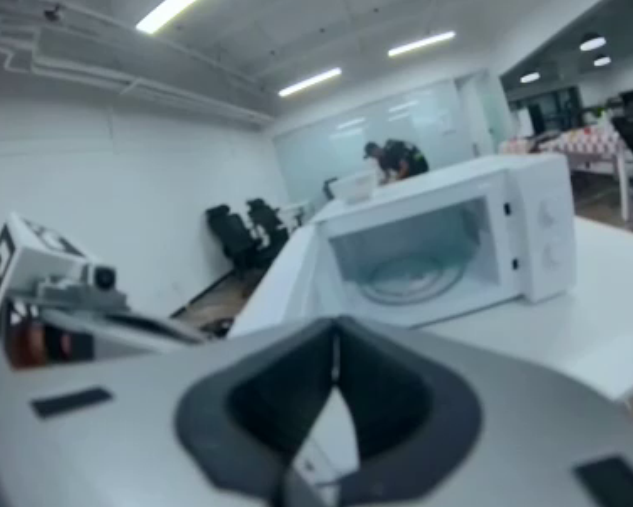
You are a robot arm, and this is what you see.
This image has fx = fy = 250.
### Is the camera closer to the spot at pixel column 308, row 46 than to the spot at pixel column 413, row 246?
no

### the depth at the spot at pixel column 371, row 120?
~4.75 m

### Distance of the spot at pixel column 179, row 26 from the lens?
~2.42 m

